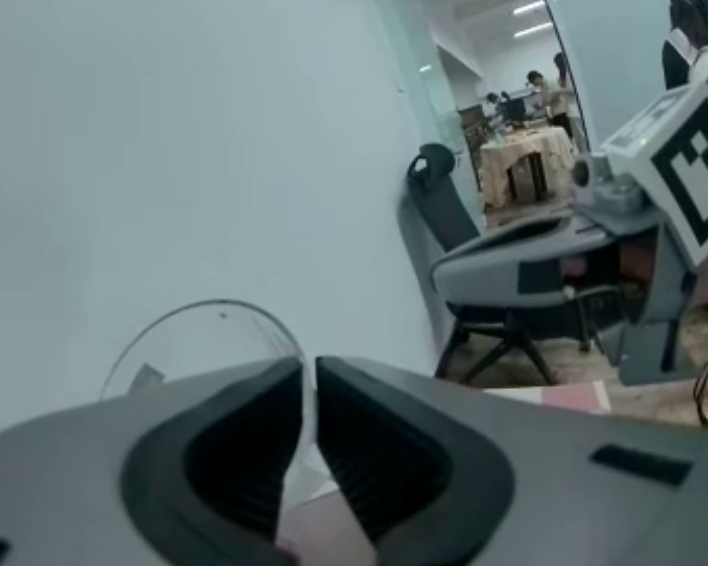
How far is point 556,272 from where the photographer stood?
0.534 feet

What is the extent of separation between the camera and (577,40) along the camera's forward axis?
1.945 meters

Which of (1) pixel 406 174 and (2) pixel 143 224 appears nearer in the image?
(2) pixel 143 224

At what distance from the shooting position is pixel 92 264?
34.9 cm

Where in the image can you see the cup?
[195,328]

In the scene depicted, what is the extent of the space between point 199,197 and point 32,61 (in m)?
0.357

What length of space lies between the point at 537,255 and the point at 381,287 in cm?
90.4

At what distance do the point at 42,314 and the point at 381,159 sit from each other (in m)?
1.113

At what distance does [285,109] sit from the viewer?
0.704m

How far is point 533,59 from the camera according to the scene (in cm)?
345.9

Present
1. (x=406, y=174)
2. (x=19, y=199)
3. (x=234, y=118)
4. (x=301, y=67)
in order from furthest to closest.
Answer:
1. (x=406, y=174)
2. (x=301, y=67)
3. (x=234, y=118)
4. (x=19, y=199)

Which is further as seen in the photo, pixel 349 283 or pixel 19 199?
pixel 349 283

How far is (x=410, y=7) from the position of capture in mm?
1728

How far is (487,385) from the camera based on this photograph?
59.32 inches

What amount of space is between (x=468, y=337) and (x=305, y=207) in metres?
1.377

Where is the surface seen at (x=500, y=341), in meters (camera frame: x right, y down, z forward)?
(0.778, 0.329, 1.685)

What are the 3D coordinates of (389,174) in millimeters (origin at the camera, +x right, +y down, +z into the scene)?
(147, -418, 1181)

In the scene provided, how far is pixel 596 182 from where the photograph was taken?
6.71 inches
